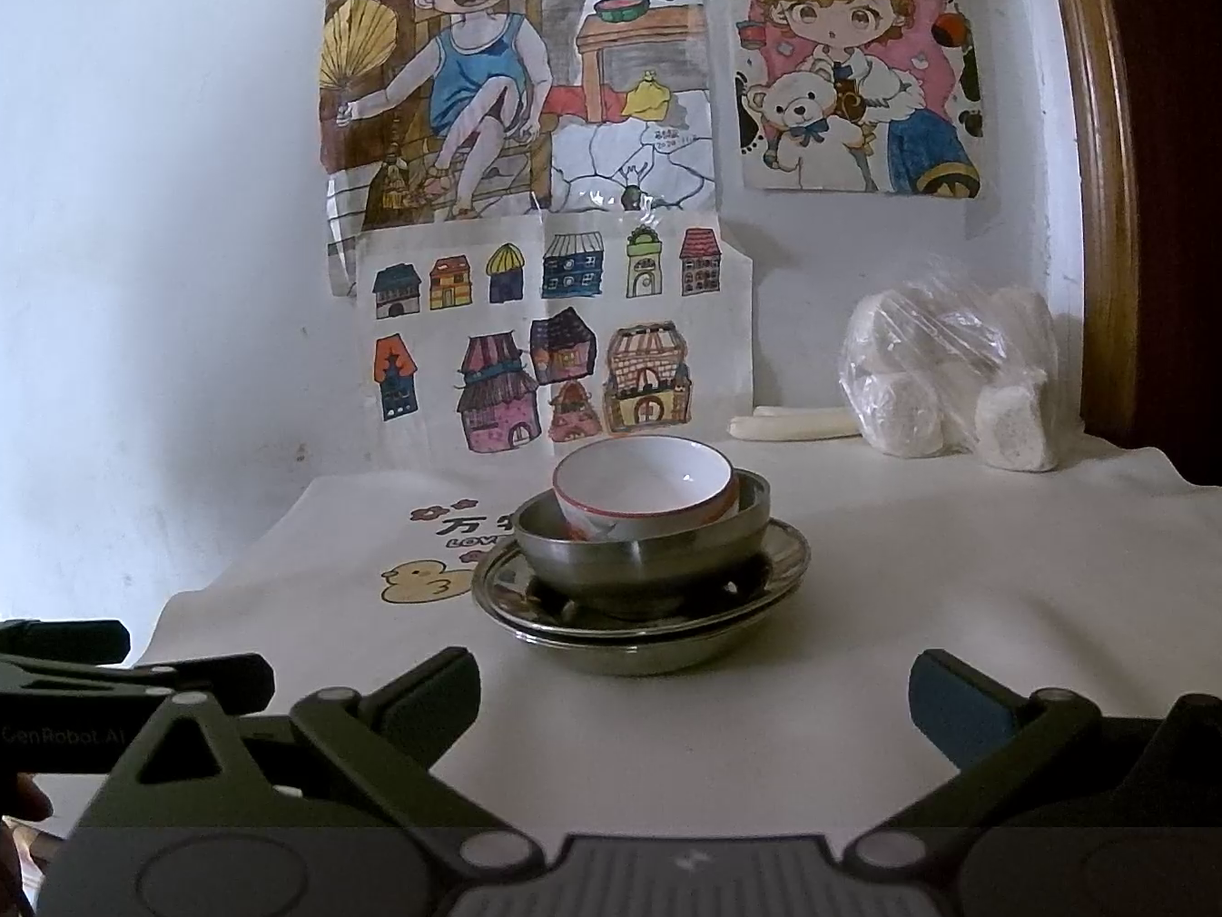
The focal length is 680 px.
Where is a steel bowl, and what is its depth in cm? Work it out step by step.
Position in the image: (633, 580)
Edge pixels: (529, 563), (763, 536)
Apparent size = sqrt((763 - 529)**2 + (563 - 536)**2) = 236 px
Physical size ~ 10.5 cm
Depth = focal length * physical size / apparent size = 680 * 10.5 / 236 = 30.3 cm
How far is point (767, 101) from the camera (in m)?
0.553
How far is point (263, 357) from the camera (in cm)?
56.1
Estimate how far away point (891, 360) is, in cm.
54.4
